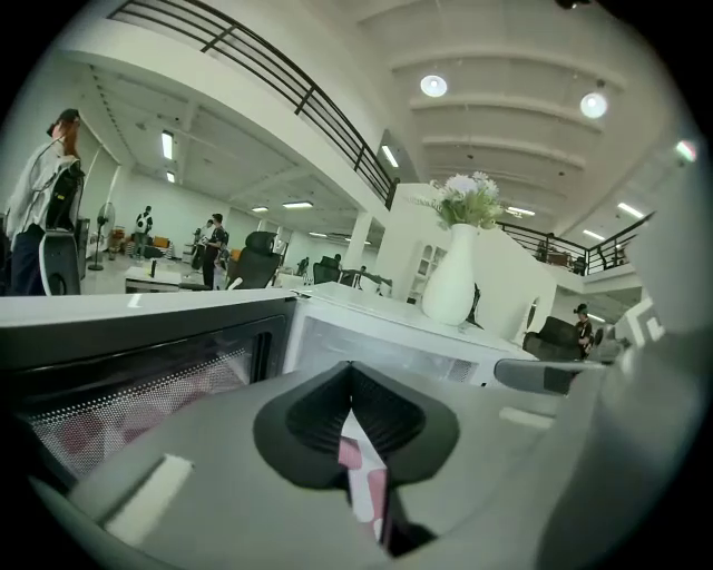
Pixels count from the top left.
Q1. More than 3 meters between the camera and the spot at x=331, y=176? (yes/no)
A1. no

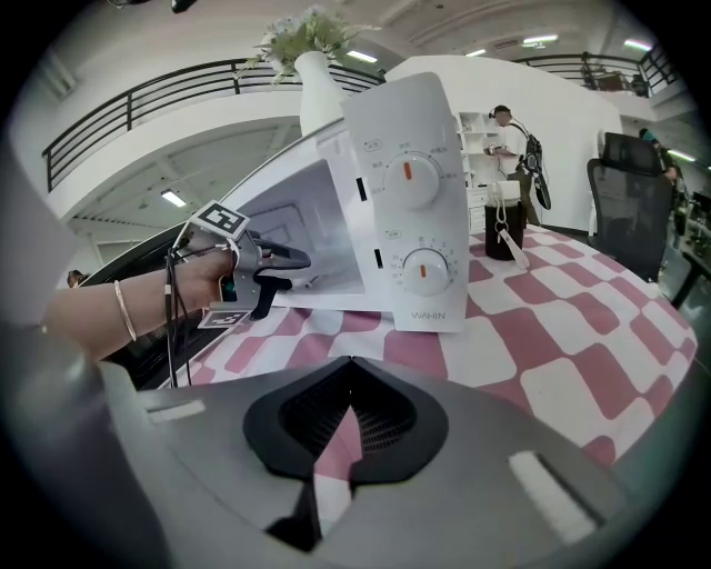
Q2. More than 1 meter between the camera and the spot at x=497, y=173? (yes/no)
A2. yes

